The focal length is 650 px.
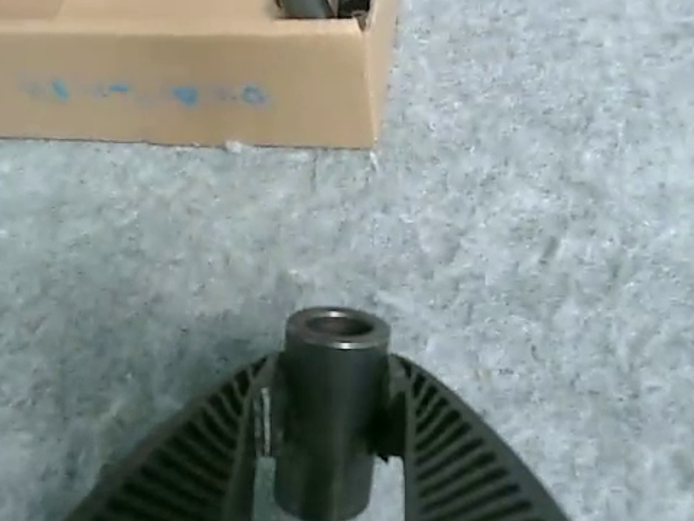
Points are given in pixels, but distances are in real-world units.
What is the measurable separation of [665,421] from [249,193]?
5.57 inches

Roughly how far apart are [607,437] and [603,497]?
15 millimetres

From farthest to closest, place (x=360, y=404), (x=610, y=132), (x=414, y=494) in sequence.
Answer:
1. (x=610, y=132)
2. (x=360, y=404)
3. (x=414, y=494)

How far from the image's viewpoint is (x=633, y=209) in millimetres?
197

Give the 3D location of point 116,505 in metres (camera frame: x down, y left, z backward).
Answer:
(0.031, 0.030, -0.085)

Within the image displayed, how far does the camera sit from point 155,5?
27.7cm

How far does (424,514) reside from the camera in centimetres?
8.8

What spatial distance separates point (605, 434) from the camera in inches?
6.47

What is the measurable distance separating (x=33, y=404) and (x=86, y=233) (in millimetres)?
58

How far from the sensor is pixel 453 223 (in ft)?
0.666

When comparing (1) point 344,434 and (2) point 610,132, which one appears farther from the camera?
(2) point 610,132

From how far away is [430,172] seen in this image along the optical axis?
0.705ft

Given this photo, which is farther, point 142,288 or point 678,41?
point 678,41

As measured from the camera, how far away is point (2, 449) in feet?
0.604

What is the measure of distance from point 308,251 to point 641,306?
3.88 inches

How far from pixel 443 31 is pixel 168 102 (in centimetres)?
10.8

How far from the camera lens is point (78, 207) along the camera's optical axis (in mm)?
226

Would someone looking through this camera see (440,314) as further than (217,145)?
No

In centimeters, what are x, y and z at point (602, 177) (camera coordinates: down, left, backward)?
(-2.6, -8.1, -20.5)

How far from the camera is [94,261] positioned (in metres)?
0.214

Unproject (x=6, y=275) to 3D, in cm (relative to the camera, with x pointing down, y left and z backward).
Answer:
(0.5, 11.0, -21.5)

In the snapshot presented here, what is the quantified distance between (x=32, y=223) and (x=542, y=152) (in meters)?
0.173

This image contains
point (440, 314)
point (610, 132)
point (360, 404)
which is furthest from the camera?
point (610, 132)
